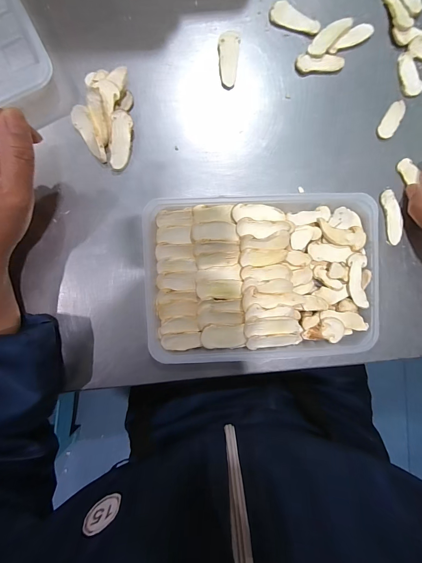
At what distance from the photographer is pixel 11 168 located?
21.0cm

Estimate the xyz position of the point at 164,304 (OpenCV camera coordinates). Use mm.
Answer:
(-45, 22, 277)

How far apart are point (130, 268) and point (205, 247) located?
8.4cm

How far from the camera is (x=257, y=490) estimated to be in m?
0.208

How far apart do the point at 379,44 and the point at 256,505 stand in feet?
1.466

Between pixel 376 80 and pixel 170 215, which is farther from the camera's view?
pixel 376 80

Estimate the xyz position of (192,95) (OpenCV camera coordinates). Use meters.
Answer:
(-0.019, -0.191, 0.295)

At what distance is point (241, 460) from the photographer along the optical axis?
229mm

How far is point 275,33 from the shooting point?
30.0 cm

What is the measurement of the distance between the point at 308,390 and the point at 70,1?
51.9cm

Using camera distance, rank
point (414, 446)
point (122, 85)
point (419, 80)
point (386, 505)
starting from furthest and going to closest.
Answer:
point (414, 446) → point (419, 80) → point (122, 85) → point (386, 505)

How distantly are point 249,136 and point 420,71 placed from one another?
198 millimetres

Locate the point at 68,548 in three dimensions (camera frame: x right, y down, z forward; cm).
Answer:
(-9.9, 18.5, 19.8)

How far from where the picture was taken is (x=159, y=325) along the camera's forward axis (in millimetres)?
279

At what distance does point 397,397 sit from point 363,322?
3.616 feet

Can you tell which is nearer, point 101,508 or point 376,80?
point 101,508

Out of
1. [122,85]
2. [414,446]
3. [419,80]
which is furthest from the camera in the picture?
[414,446]

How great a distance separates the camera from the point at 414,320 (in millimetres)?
321

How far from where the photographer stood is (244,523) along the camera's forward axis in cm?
19.1

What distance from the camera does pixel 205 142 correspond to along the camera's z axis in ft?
0.975

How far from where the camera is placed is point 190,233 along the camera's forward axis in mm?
275

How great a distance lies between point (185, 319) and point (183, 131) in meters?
0.193

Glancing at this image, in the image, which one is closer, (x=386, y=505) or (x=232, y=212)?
(x=386, y=505)
